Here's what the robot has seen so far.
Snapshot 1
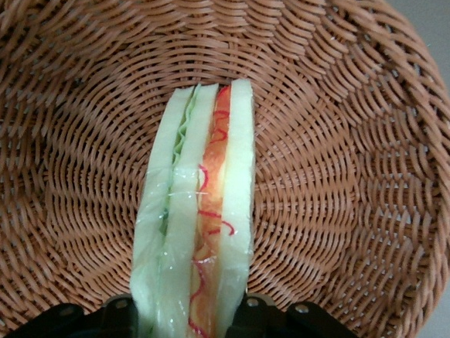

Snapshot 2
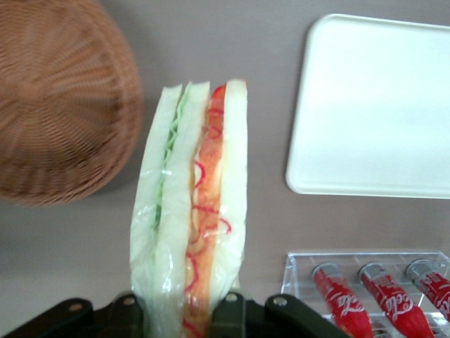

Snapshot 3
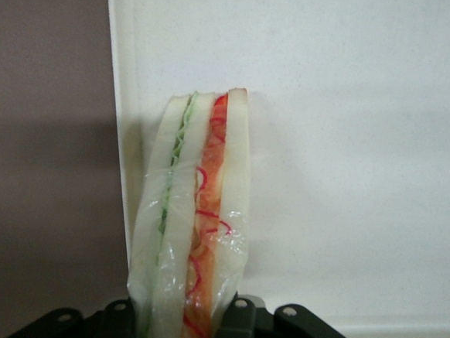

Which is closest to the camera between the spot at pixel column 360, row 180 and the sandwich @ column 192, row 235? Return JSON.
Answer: {"answer": "sandwich @ column 192, row 235"}
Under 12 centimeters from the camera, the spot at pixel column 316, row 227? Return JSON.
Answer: {"answer": false}
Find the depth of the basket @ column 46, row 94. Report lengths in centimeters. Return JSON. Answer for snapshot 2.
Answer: {"answer_cm": 40.3}
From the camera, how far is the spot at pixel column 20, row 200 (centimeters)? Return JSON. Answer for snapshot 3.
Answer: {"answer_cm": 20.4}
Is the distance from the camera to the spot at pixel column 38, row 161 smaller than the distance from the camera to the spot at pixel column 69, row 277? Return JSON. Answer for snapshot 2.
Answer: {"answer": true}
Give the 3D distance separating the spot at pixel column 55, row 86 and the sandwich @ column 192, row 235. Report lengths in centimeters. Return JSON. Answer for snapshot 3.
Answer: {"answer_cm": 14.1}
